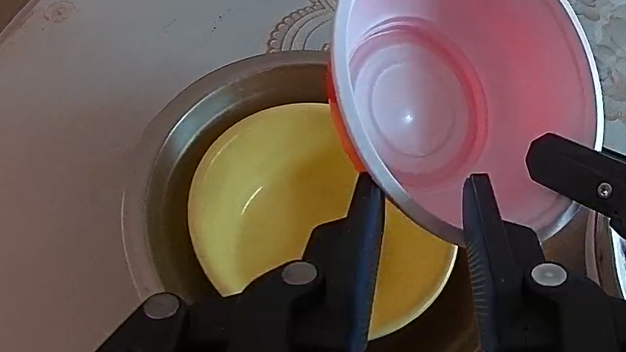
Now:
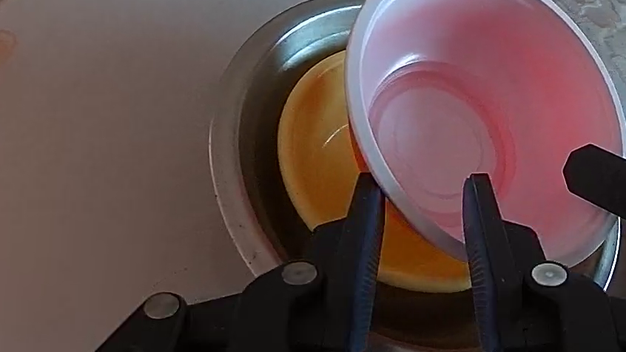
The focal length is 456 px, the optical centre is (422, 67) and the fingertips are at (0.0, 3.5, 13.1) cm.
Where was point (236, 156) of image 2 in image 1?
[144, 230]
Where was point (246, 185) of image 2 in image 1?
[155, 257]
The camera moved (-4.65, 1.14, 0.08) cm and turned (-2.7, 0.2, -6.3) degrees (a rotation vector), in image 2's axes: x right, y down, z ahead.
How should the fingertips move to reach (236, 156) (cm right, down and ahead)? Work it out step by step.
Match in image 1: (144, 230)
Lens distortion: too large to triangulate
Depth ≈ 13.9 cm
Right of the camera ≈ -6.1 cm
Down from the camera ≈ 2.9 cm
From the fingertips = (right, down, depth) − fingertips = (-6.1, 2.9, 13.9) − (0.0, 3.5, 13.1) = (-6.1, -0.6, 0.8) cm
Is that point where the fingertips would close? no
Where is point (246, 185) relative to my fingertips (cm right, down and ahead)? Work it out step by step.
Match in image 1: (155, 257)
Lens distortion: too large to triangulate
Depth ≈ 13.7 cm
Right of the camera ≈ -5.7 cm
Down from the camera ≈ 3.9 cm
From the fingertips = (right, down, depth) − fingertips = (-5.7, 3.9, 13.7) − (0.0, 3.5, 13.1) = (-5.7, 0.4, 0.6) cm
Is that point where the fingertips would close? no
